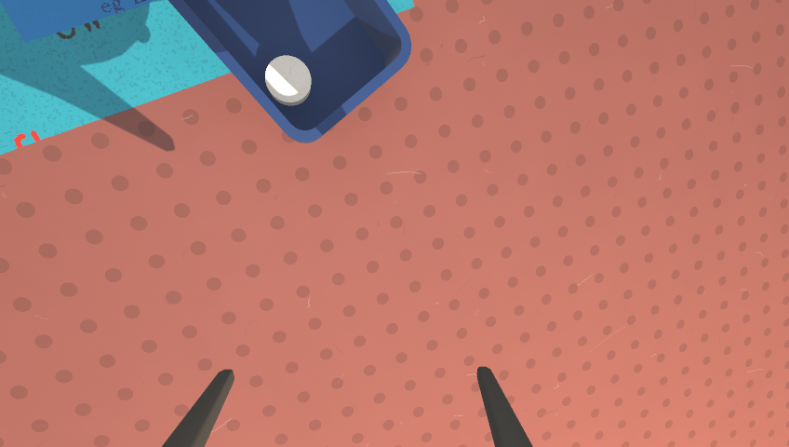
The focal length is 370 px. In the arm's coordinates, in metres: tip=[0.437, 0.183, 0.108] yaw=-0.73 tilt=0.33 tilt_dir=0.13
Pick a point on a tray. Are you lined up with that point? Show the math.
Tray: pixel (310, 35)
Where the gripper would land: (332, 274)
Offset right in the image ≈ -0.006 m
Offset up in the image ≈ 0.113 m
Image right, in the arm's axes = (cos(yaw), sin(yaw)) = (cos(-0.73), sin(-0.73)) = (0.745, -0.667)
Image up, in the arm's axes = (-sin(yaw), cos(yaw)) = (0.667, 0.745)
Move = offset right · image right + offset up · image up = -0.006 · (0.745, -0.667) + 0.113 · (0.667, 0.745) = (0.071, 0.088) m
New position = tip + move = (0.437, 0.183) + (0.071, 0.088) = (0.508, 0.271) m
Length of the move = √(0.071² + 0.088²) = 0.113 m
Lined up (within 0.02 m)? 0.113 ≥ 0.02, so no
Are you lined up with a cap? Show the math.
Cap: pixel (288, 80)
Where the gripper would land: (332, 274)
Offset right in the image ≈ -0.016 m
Offset up in the image ≈ 0.092 m
Image right, in the arm's axes = (cos(yaw), sin(yaw)) = (cos(-0.73), sin(-0.73)) = (0.745, -0.667)
Image up, in the arm's axes = (-sin(yaw), cos(yaw)) = (0.667, 0.745)
Move = offset right · image right + offset up · image up = -0.016 · (0.745, -0.667) + 0.092 · (0.667, 0.745) = (0.049, 0.079) m
New position = tip + move = (0.437, 0.183) + (0.049, 0.079) = (0.486, 0.262) m
Length of the move = √(0.049² + 0.079²) = 0.093 m
Lined up (within 0.02 m)? 0.093 ≥ 0.02, so no
